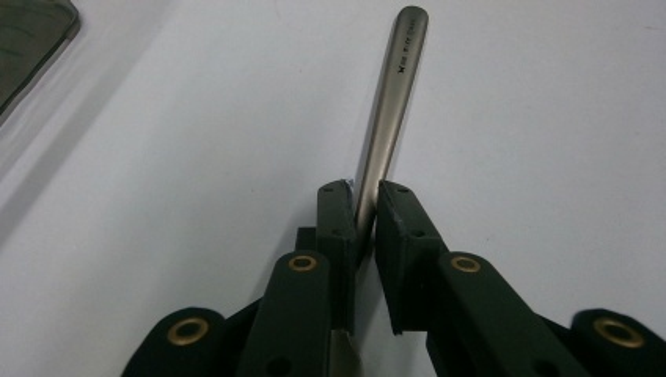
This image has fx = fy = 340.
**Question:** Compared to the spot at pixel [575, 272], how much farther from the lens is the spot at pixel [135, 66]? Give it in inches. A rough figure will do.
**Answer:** 1 inch

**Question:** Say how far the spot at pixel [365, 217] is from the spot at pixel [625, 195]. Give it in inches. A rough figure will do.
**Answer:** 4 inches

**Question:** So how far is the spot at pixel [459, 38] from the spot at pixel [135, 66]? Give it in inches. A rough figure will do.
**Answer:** 5 inches

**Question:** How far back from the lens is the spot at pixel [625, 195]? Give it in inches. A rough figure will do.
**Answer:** 5 inches

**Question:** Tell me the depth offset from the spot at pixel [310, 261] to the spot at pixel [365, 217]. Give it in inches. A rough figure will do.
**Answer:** 1 inch

